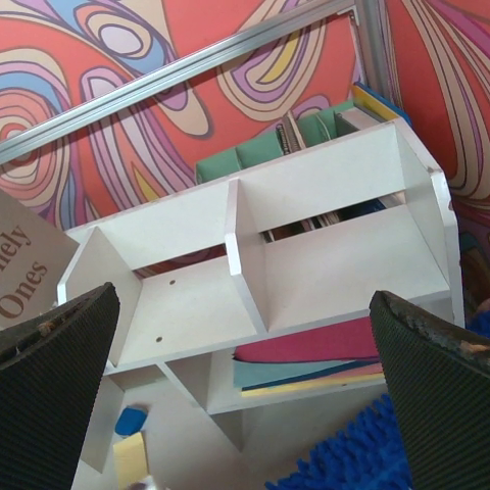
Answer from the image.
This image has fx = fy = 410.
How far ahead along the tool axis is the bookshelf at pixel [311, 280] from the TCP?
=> approx. 18.1cm
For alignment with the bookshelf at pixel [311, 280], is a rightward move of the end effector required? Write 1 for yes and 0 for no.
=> 1
